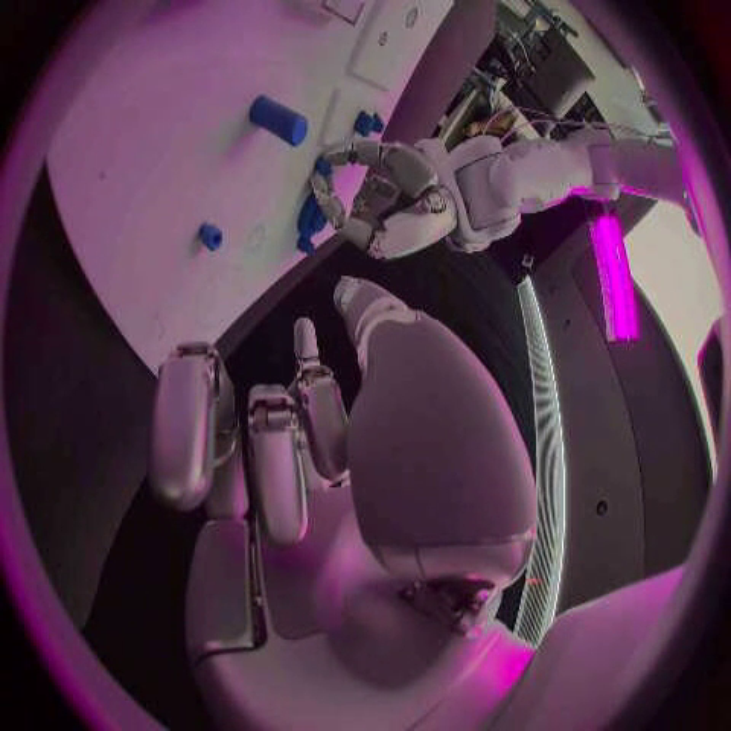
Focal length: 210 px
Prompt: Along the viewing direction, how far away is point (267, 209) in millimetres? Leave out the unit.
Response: 165

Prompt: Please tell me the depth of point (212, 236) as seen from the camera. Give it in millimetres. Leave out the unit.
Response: 104

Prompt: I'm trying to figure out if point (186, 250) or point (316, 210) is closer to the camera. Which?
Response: point (186, 250)

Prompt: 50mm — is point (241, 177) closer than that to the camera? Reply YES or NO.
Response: NO

